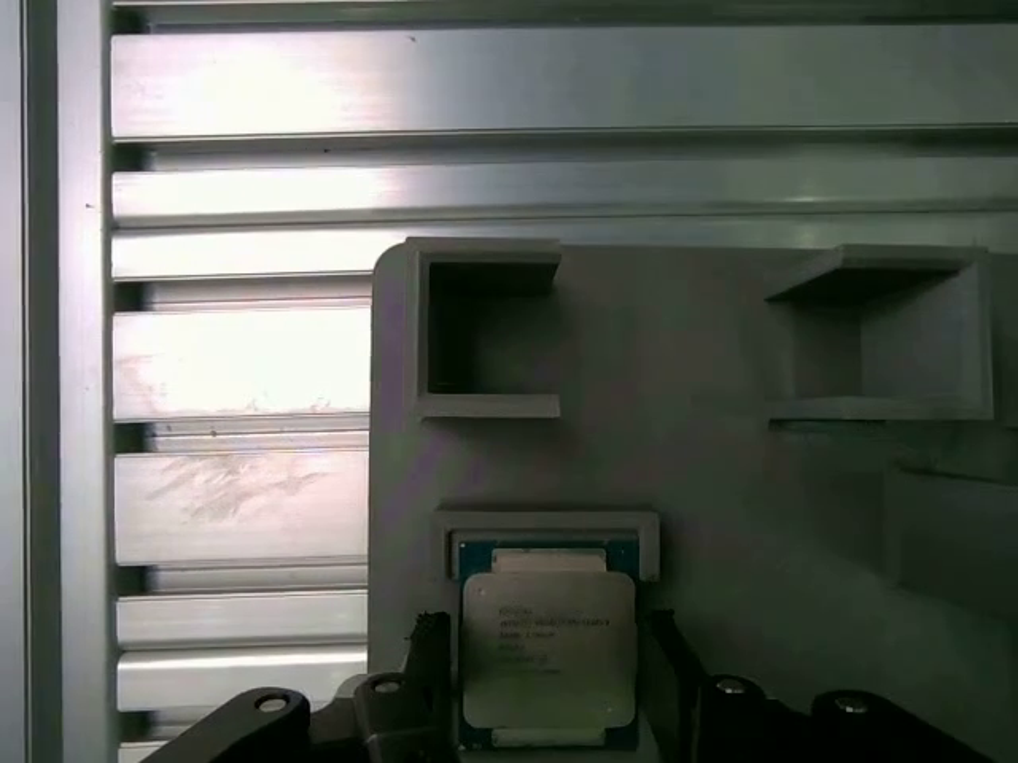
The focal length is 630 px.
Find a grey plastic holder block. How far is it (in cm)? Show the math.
Location: (885, 321)
Edges: (788, 333), (990, 333)
Apparent size = 990 − 788 = 202 px
Physical size ≈ 4.7 cm
Distance = focal length × physical size ÷ apparent size = 630 × 4.7 ÷ 202 = 14.7 cm
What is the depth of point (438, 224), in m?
0.178
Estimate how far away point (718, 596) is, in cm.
17.0
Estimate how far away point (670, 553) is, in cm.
17.0
